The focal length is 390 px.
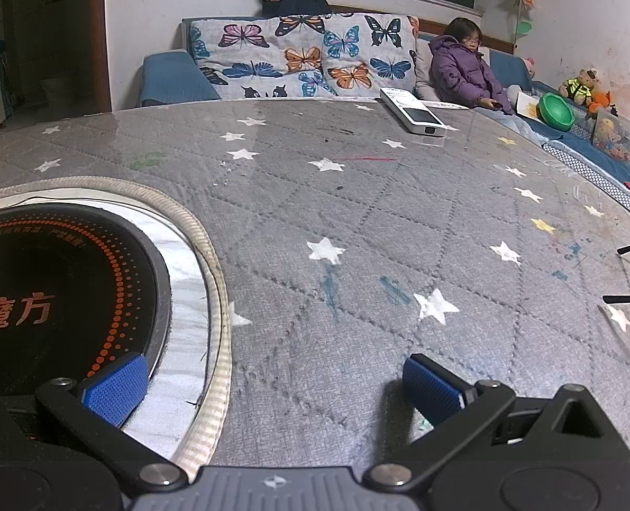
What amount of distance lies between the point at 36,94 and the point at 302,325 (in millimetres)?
3815

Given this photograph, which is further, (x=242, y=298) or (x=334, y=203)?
(x=334, y=203)

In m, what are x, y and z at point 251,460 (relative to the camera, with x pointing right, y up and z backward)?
(-0.019, -0.067, -0.115)

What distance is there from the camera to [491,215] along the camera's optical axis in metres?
0.27

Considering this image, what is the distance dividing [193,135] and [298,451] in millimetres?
298

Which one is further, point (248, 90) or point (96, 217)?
point (248, 90)

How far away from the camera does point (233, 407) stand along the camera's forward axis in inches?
5.16

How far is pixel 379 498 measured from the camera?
50 mm

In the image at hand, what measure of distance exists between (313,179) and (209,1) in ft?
5.70

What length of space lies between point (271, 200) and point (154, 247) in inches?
3.22

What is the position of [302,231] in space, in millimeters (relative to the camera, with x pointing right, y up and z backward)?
(-7, 14, -225)

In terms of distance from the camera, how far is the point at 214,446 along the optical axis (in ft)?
0.38

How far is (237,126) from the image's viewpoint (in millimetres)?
362

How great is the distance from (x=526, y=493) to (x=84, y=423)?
8.1 centimetres

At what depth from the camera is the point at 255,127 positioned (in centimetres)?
36.3

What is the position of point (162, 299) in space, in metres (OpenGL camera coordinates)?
(-0.072, -0.021, -0.174)

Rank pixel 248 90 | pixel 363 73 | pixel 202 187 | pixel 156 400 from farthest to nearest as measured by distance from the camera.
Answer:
pixel 363 73 → pixel 248 90 → pixel 202 187 → pixel 156 400

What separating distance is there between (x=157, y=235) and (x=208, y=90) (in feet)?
3.19

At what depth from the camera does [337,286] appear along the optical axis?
0.624 ft

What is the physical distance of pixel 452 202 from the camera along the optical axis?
28.1 cm

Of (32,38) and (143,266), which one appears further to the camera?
(32,38)

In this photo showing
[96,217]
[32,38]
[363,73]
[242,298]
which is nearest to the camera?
[242,298]

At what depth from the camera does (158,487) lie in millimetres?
49
